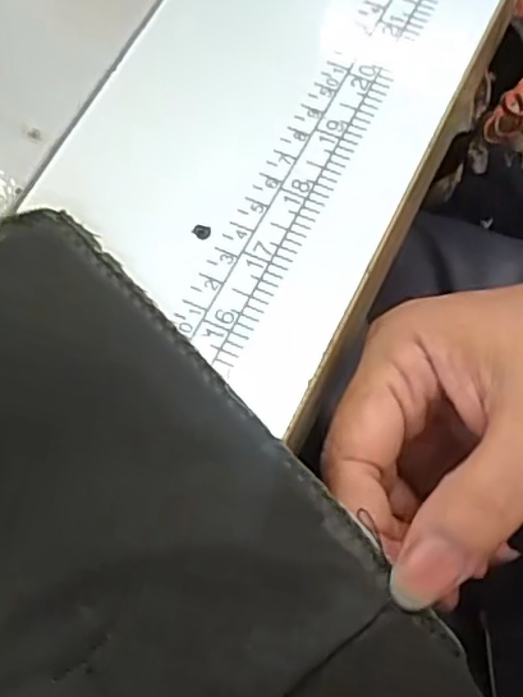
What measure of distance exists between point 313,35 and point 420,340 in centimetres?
11.9

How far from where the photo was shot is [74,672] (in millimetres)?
157

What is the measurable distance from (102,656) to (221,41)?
197 mm

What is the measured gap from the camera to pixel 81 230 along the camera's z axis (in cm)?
22.1

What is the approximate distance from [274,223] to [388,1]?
9.5cm

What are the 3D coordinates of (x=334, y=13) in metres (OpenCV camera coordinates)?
(0.025, -0.111, 0.260)

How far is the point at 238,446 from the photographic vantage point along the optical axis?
185mm

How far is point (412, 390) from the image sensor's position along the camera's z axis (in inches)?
7.71

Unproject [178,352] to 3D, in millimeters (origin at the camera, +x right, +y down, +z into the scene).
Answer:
(-23, 2, 200)

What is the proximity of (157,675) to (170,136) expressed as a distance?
0.536 ft

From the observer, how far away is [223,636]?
16.1 cm

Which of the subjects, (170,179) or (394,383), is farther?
(170,179)

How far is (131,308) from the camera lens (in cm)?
20.8

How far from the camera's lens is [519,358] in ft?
0.60

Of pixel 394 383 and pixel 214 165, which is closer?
pixel 394 383

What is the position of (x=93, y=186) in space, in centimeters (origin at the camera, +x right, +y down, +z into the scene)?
(-5.0, -4.8, 23.0)

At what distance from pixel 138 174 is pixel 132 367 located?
69mm

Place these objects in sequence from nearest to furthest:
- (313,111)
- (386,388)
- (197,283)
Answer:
1. (386,388)
2. (197,283)
3. (313,111)

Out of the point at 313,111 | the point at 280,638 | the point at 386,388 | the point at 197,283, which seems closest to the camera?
the point at 280,638

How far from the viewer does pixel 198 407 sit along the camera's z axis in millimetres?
191

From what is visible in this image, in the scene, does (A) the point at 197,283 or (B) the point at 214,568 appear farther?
(A) the point at 197,283

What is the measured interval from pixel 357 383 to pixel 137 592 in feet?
0.27

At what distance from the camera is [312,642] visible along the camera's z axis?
0.16 metres
